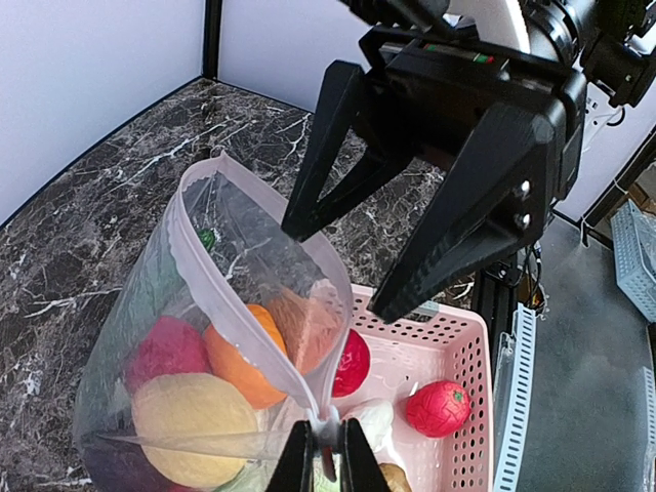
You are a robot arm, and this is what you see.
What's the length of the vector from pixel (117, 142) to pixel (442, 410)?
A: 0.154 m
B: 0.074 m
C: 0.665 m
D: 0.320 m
C: 0.665 m
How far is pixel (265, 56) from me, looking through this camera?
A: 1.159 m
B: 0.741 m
B: 0.741 m
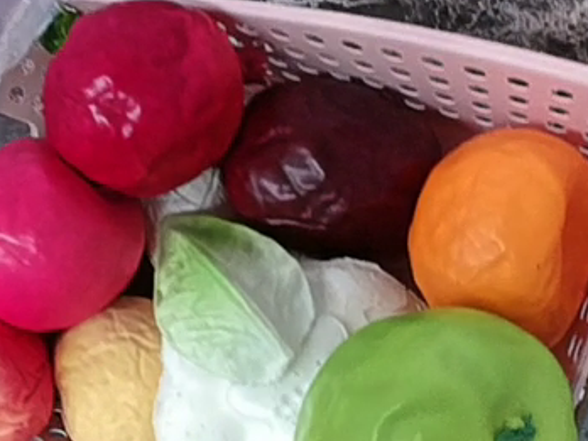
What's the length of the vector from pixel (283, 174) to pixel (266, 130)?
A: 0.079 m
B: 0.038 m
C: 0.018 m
C: 0.018 m
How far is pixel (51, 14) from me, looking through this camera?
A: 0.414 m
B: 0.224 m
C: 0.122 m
B: 0.224 m
